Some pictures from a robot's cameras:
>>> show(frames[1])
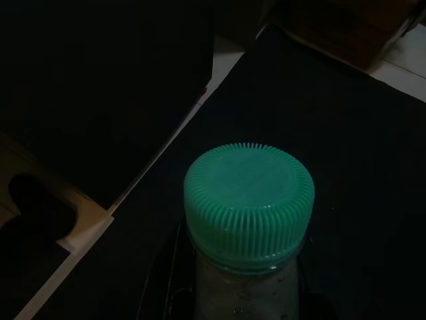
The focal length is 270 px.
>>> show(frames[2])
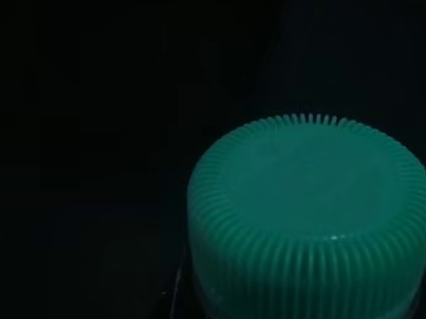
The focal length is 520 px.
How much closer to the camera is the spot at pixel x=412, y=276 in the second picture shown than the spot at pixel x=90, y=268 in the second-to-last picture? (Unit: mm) 472 mm
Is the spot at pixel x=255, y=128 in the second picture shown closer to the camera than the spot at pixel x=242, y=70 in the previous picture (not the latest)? yep
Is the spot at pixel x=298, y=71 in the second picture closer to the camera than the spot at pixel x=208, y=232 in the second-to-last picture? nope
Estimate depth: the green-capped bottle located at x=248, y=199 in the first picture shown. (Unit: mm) 64 mm
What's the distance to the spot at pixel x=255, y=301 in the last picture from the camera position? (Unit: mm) 62 mm
